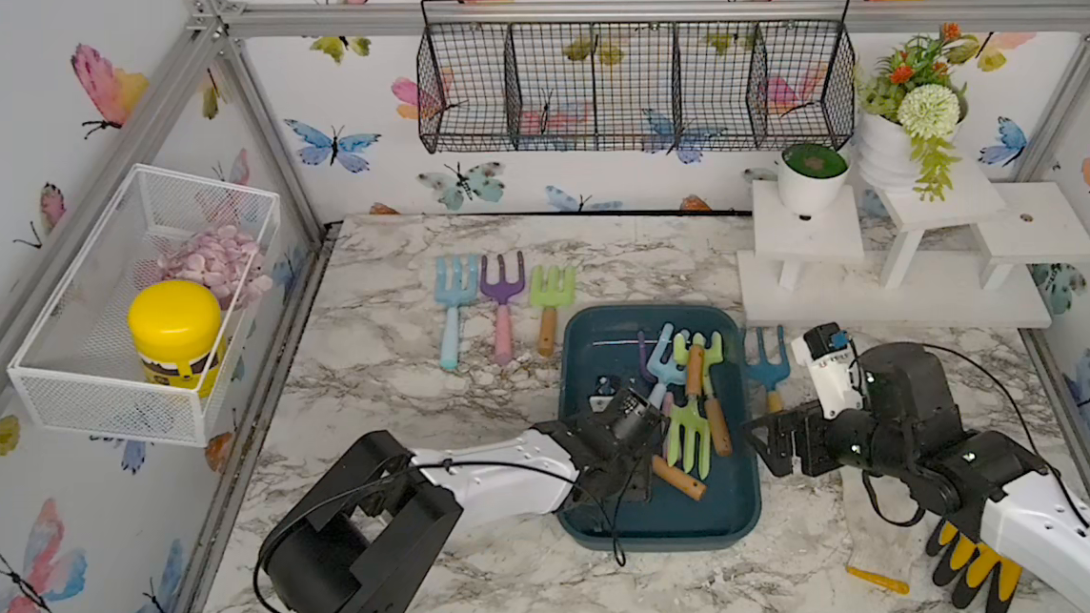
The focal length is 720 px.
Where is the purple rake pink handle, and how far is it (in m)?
(502, 318), 1.102 m
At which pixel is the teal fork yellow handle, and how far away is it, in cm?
(766, 370), 105.9 cm
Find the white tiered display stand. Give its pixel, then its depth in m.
(945, 280), 1.132 m
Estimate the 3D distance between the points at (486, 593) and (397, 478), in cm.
40.3
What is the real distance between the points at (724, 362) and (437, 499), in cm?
62.5
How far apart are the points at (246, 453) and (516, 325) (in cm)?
42.1
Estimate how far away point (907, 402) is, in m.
0.62
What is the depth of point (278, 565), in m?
0.48
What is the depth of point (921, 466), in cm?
60.6
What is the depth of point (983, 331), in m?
1.10
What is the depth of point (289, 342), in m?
1.13
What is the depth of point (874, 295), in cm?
113.6
